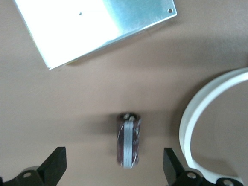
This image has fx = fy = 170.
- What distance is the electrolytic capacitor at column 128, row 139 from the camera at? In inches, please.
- Its depth is about 7.5 inches.
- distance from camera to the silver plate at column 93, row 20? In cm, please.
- Around 14.9 centimeters.
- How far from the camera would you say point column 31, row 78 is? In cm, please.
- About 20.7 centimeters from the camera.
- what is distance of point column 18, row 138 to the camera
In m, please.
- Point column 18, row 138 sits about 0.232 meters away.
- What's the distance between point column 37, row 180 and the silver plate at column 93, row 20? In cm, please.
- The distance is about 13.1 centimeters.
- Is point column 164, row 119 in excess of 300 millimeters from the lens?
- no
